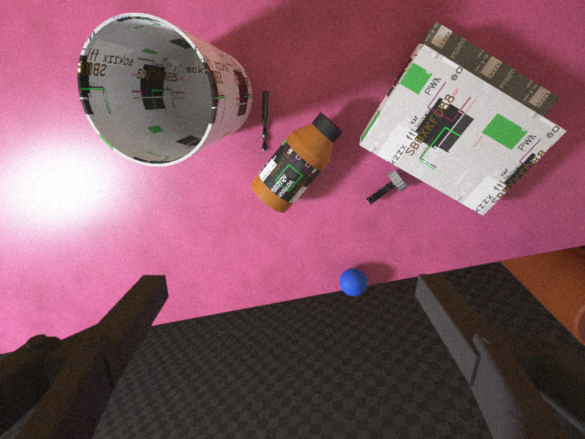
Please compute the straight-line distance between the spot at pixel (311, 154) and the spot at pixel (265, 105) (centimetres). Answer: 8.0cm
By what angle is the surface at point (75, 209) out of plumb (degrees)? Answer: 90°
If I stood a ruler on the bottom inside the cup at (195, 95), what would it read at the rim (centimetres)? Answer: 13.1cm
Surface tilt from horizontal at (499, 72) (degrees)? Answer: 0°
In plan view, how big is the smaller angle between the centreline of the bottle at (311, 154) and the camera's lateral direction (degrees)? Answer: 51°
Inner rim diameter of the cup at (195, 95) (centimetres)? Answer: 9.5cm
